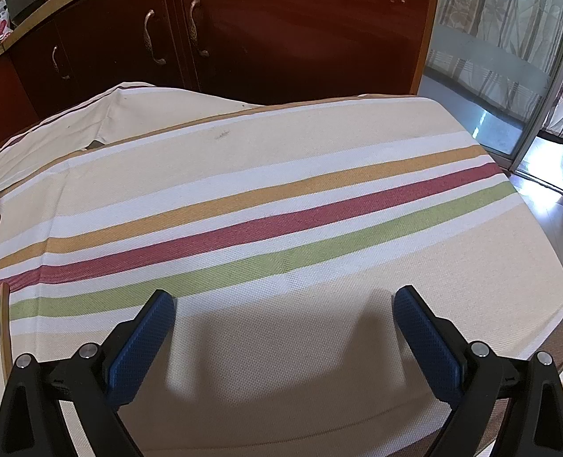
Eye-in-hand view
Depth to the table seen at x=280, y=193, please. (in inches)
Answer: 5.7
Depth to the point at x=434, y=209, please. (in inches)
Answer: 5.4
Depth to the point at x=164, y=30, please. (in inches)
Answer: 12.6
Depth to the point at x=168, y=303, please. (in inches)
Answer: 4.1
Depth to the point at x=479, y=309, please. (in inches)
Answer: 4.1
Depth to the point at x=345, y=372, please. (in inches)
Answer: 3.8
